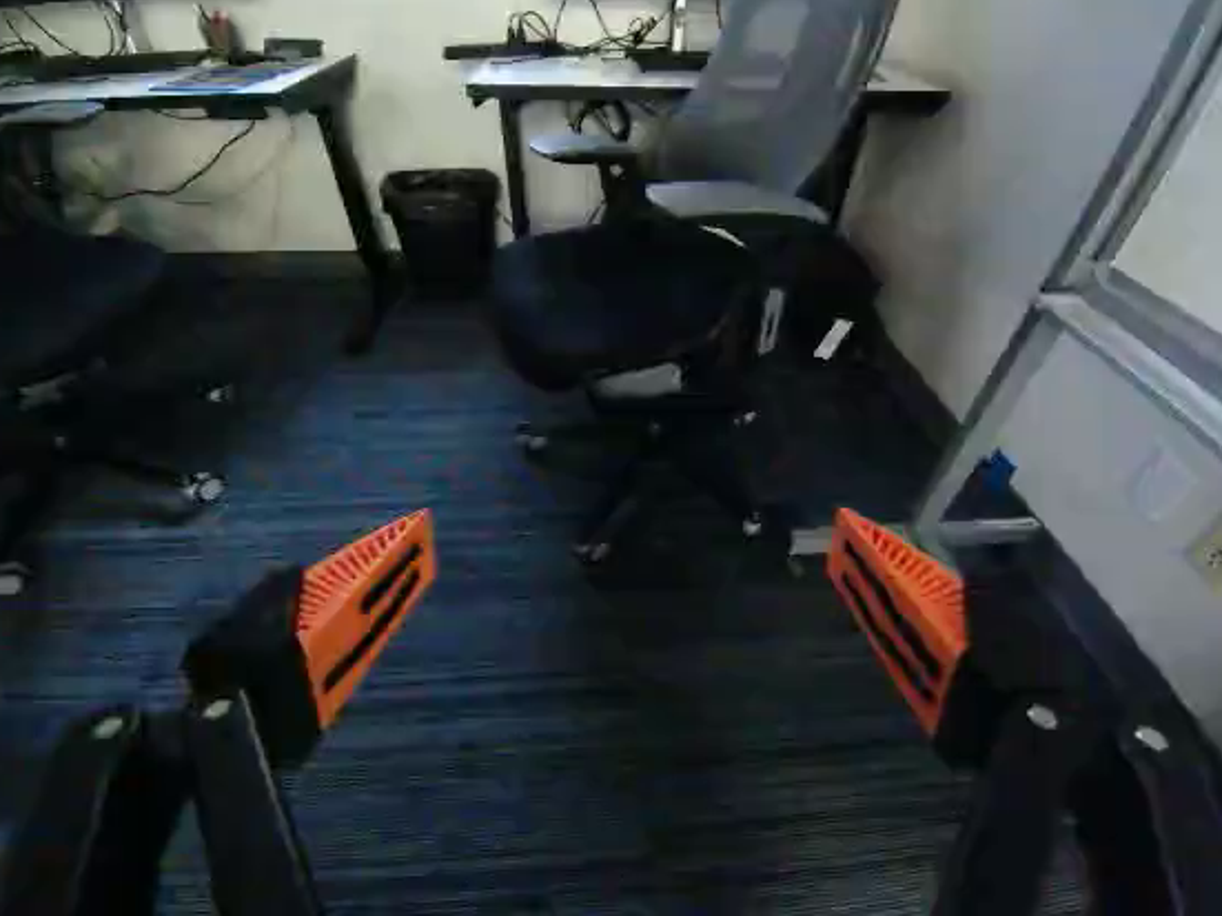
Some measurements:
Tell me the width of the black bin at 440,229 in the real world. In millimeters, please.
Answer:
335 millimeters
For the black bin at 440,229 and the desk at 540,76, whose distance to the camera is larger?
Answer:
the black bin
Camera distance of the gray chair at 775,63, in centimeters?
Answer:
86.5 centimeters
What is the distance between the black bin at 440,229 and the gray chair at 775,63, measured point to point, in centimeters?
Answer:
130.4 centimeters
